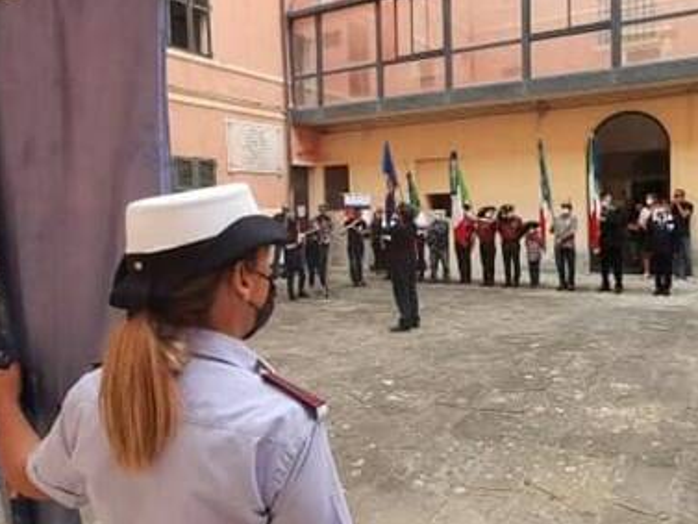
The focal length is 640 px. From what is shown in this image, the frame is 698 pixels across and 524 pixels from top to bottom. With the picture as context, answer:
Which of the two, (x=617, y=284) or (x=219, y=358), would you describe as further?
(x=617, y=284)

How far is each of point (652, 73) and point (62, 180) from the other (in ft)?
38.0

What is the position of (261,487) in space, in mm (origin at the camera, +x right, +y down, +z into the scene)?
(-144, 386, 1148)

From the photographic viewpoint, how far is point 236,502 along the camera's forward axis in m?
1.13

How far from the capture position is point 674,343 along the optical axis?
6814mm

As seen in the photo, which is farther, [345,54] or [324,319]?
[345,54]

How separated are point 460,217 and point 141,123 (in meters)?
11.6

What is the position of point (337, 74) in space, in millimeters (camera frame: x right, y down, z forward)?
(-213, -4550, 15220)

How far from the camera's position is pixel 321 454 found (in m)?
1.19

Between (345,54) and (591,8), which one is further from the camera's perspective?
(345,54)

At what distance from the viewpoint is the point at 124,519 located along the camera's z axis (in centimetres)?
125

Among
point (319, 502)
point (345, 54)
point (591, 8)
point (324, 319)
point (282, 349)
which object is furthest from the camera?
point (345, 54)

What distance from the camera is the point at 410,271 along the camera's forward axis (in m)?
8.32

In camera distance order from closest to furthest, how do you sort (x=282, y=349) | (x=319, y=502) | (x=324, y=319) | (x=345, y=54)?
(x=319, y=502), (x=282, y=349), (x=324, y=319), (x=345, y=54)

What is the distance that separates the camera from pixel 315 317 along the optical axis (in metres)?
9.67

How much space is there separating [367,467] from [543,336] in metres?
4.06

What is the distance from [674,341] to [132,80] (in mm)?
6839

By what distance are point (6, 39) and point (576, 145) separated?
12737mm

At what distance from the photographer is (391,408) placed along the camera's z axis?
5215 millimetres

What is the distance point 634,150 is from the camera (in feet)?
41.7

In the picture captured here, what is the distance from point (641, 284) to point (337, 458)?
9.01 m

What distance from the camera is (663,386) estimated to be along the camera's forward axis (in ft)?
17.5

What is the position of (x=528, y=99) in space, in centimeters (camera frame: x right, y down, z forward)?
(372, -336, 1261)
